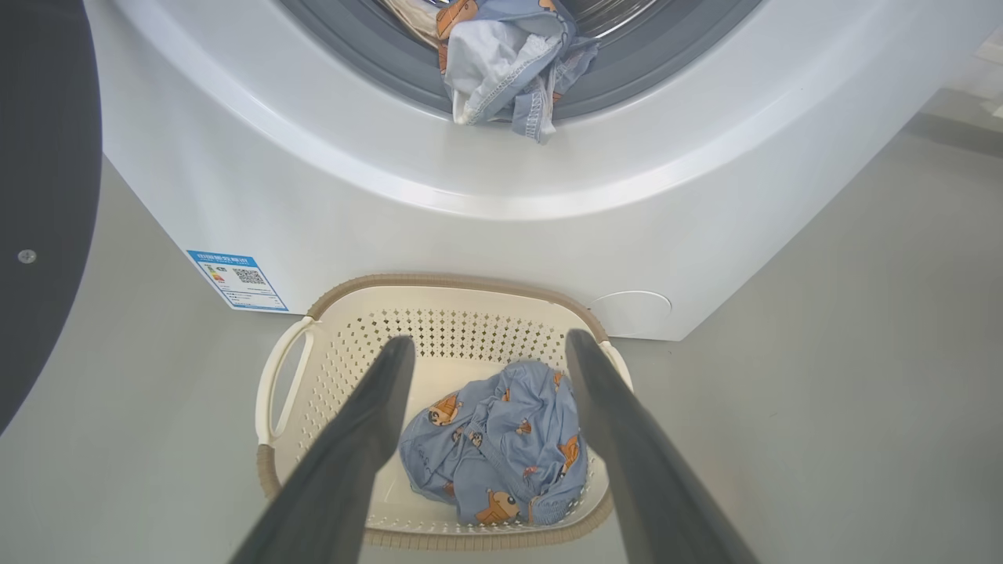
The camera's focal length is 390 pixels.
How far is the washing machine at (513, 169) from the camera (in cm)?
29.7
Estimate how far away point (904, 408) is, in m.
0.508
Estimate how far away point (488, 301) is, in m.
0.402
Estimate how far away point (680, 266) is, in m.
0.374
